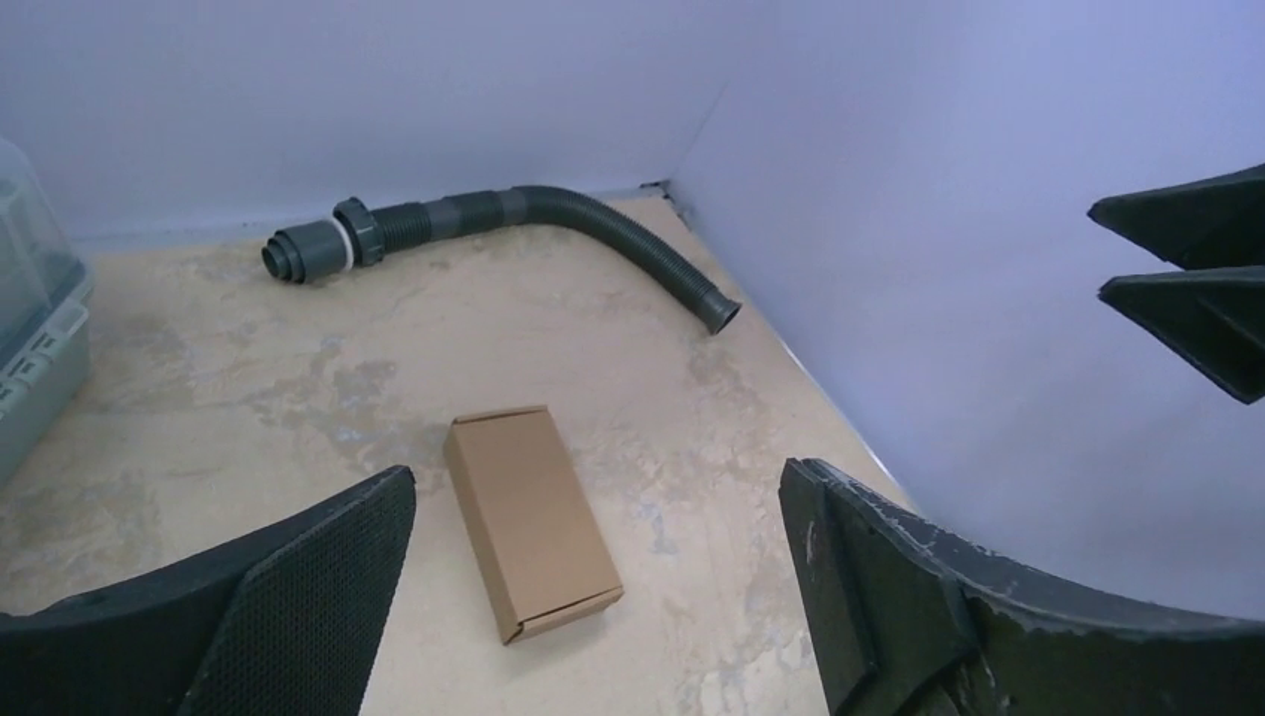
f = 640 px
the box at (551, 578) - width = 10 centimeters.
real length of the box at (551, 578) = 19 centimeters.
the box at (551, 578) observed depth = 49 centimeters.
